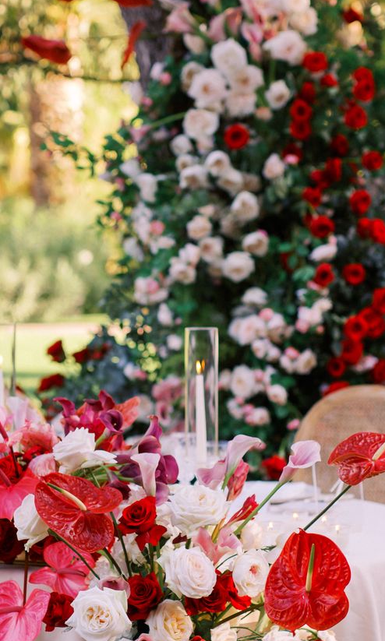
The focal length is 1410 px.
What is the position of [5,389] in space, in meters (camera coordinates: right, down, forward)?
(-0.43, 0.16, 3.20)

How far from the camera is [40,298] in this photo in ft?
72.6

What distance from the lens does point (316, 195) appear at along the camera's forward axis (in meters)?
4.57

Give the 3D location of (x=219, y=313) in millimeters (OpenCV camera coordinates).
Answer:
(91, -24, 4796)

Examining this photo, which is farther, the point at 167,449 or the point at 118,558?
the point at 167,449

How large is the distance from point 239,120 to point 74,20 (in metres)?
9.25

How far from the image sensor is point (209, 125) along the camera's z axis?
4608 millimetres

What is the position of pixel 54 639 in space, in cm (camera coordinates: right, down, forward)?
(-27, 61, 269)

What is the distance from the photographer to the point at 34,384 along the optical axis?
14.4 m

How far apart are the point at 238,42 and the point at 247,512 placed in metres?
2.51

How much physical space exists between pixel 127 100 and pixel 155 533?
58.8ft

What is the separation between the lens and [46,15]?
727cm

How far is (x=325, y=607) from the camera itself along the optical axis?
225 cm

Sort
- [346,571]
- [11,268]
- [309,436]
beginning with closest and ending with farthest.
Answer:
[346,571]
[309,436]
[11,268]

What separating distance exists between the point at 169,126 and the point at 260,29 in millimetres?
543

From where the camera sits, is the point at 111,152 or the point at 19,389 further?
the point at 111,152

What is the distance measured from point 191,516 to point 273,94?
2.42 meters

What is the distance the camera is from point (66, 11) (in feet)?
31.8

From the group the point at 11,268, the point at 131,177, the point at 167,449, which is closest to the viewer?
the point at 167,449

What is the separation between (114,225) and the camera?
5.39 m

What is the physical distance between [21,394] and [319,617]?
179 centimetres

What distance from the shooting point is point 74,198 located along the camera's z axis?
2511 cm
